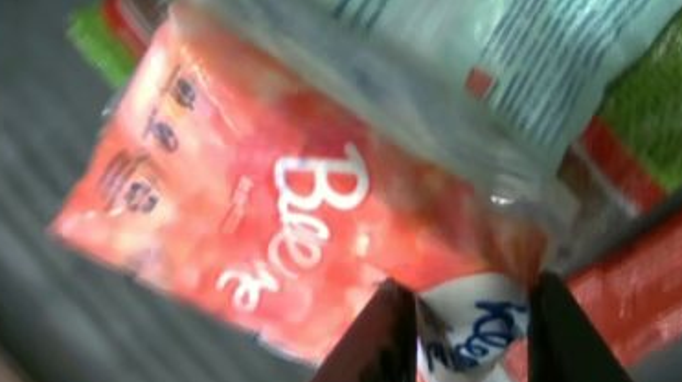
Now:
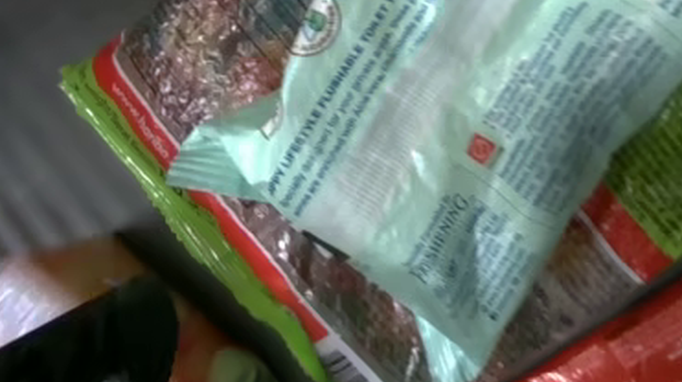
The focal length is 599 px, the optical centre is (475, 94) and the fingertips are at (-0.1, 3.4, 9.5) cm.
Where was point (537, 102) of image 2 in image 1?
[531, 35]
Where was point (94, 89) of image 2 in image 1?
[103, 33]
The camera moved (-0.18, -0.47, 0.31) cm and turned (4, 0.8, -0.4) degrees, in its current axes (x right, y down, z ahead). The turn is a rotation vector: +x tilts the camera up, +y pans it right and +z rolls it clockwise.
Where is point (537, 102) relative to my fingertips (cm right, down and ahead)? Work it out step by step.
In image 1: (531, 35)
Lens distortion: small
With the camera's turn undone = (531, 35) rotated by (-4, -0.8, 0.4) degrees = (523, 77)
Shift in y = 77 - 102 = -25 px
Pixels from centre = 77 - 94 = -17 px
Depth = (focal length × move down - pixels from centre × move ahead) / shift = (599 × (-0.47) - (-17) × 0.31) / (-25) = (-281.53 - (-5.27)) / (-25) = -276.26 / (-25) = 11.1 cm
Right of the camera = (x - centre x) × depth / focal length = (537 - 475) × 11.1 / 599 = 1.1 cm
Down from the camera = (y - centre y) × depth / focal length = (102 - 94) × 11.1 / 599 = 0.1 cm
Offset = (right, down, depth) - fingertips = (1.1, 0.1, 11.1) - (-0.1, 3.4, 9.5) = (1.2, -3.3, 1.6) cm
Would closing now pinch that exact spot? no
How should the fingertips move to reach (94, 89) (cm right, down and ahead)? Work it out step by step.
In image 1: (103, 33)
Lens distortion: small
With the camera's turn undone = (103, 33) rotated by (-4, -0.8, 0.4) degrees = (93, 72)
Shift in y = 72 - 89 = -17 px
Pixels from centre = 72 - 94 = -22 px
Depth = (focal length × move down - pixels from centre × move ahead) / shift = (599 × (-0.47) - (-22) × 0.31) / (-17) = (-281.53 - (-6.82)) / (-17) = -274.71 / (-17) = 16.2 cm
Right of the camera = (x - centre x) × depth / focal length = (94 - 475) × 16.2 / 599 = -10.3 cm
Down from the camera = (y - centre y) × depth / focal length = (89 - 94) × 16.2 / 599 = -0.1 cm
Offset = (right, down, depth) - fingertips = (-10.3, -0.1, 16.2) - (-0.1, 3.4, 9.5) = (-10.2, -3.5, 6.7) cm
Would closing now pinch that exact spot? no
